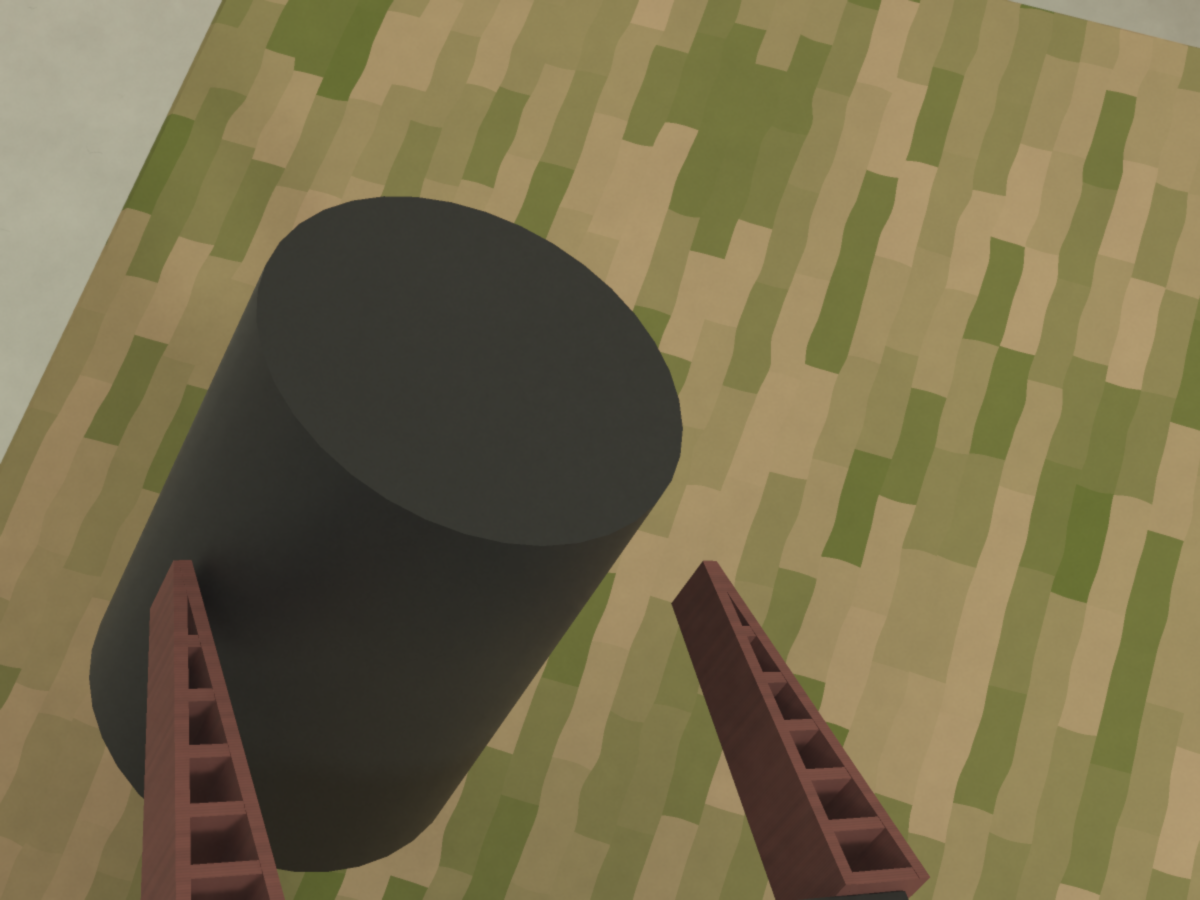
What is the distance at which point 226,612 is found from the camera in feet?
1.273

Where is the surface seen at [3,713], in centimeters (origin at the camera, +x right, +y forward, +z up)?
(-13.8, 52.4, -6.1)

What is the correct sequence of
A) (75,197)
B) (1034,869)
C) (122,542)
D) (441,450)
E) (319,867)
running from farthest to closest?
1. (75,197)
2. (122,542)
3. (1034,869)
4. (319,867)
5. (441,450)

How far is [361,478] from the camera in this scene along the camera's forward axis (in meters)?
0.356

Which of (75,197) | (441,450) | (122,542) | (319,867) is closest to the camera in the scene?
(441,450)

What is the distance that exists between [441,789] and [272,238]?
0.650 feet

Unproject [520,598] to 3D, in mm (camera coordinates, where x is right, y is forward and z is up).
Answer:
(-13, 374, -24)

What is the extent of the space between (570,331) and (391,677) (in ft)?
0.223

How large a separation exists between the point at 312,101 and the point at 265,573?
0.808ft

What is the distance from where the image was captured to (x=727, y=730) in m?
0.434

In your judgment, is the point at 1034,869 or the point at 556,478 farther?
the point at 1034,869

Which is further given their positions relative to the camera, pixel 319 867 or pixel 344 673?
pixel 319 867

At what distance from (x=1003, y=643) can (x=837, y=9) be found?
0.600 ft

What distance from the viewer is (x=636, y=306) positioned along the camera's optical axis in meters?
0.568

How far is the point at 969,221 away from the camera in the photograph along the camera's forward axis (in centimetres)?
57.8

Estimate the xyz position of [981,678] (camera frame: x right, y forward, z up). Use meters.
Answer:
(0.088, 0.525, -0.053)

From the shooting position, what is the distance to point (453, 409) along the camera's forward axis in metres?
0.375

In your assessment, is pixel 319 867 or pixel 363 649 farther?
pixel 319 867

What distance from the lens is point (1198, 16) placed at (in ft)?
4.651

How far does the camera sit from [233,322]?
568 mm

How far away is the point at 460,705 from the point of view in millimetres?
397

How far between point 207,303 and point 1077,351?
0.712 ft
